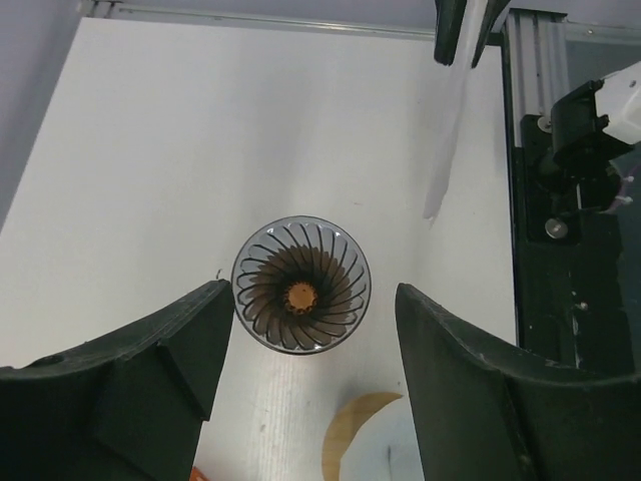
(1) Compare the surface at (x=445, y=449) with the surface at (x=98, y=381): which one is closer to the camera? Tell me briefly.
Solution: The surface at (x=98, y=381) is the nearer one.
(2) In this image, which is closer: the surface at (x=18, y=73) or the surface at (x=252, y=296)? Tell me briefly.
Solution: Should be the surface at (x=252, y=296).
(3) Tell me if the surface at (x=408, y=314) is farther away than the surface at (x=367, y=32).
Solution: no
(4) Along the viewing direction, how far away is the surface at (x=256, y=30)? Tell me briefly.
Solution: Around 64.1 centimeters.
